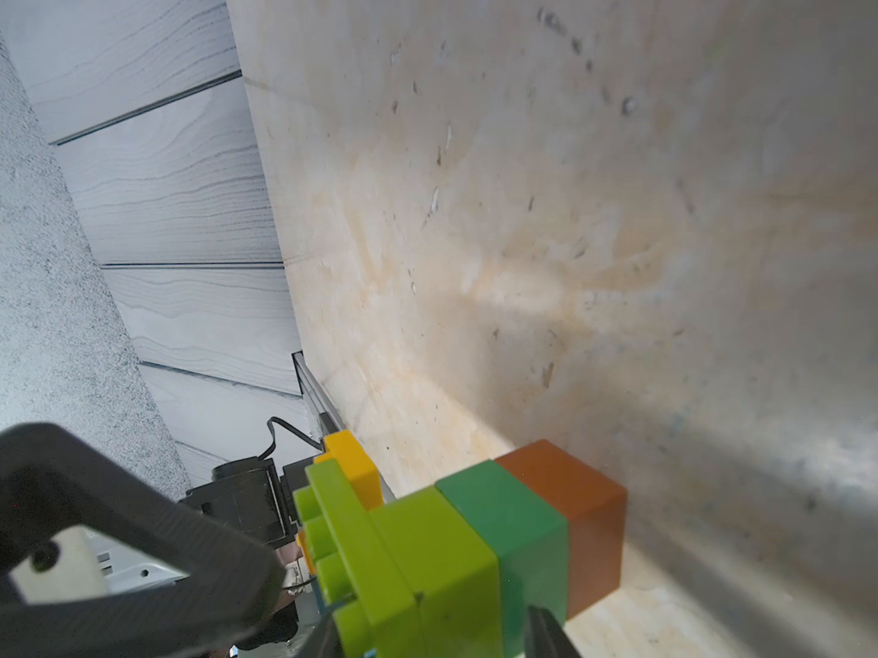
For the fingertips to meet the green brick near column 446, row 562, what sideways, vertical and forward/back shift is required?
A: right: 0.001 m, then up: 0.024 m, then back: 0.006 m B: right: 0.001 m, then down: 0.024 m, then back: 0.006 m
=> A: right: 0.001 m, then up: 0.024 m, then back: 0.006 m
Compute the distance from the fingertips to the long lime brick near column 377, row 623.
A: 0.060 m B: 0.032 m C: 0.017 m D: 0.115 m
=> B: 0.032 m
